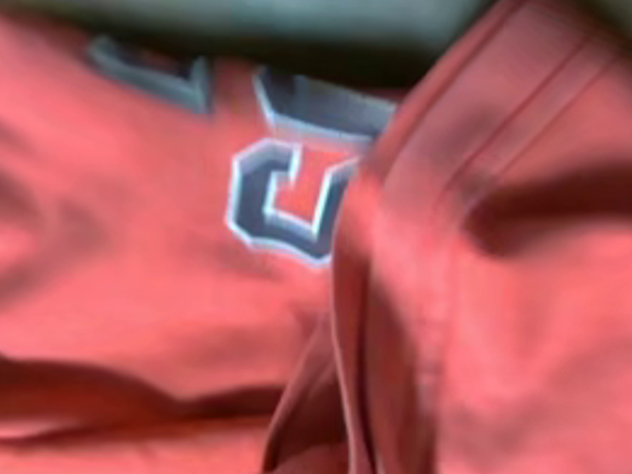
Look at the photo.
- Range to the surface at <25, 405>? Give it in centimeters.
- 20.0 cm.
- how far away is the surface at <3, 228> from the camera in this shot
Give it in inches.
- 7.5 in.
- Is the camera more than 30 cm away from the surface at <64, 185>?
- No.
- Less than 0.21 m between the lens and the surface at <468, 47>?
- Yes.
